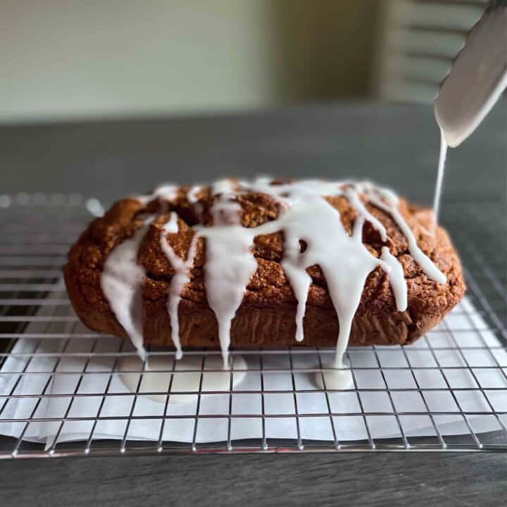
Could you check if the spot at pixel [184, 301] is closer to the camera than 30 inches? Yes.
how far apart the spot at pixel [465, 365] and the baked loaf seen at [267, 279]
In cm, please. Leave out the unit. 11.6
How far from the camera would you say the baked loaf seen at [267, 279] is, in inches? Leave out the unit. 17.6
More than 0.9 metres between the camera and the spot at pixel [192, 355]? No.
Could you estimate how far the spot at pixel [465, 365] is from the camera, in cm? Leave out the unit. 45.1
